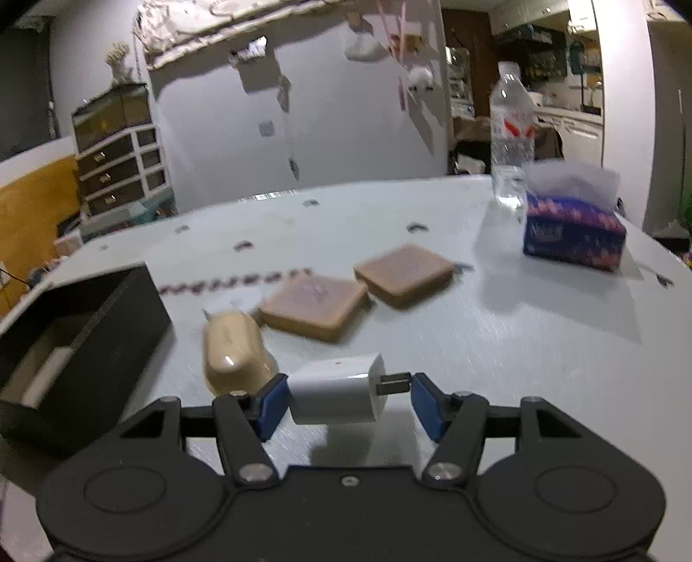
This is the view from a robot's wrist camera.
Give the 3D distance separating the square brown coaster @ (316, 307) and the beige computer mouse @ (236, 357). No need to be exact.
91mm.

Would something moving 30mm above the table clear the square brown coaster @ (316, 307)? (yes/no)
Yes.

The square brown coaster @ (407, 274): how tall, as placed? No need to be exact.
16mm.

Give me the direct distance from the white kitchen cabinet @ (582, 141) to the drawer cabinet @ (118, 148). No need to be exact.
2426mm.

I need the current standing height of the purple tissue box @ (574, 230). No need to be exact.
59mm.

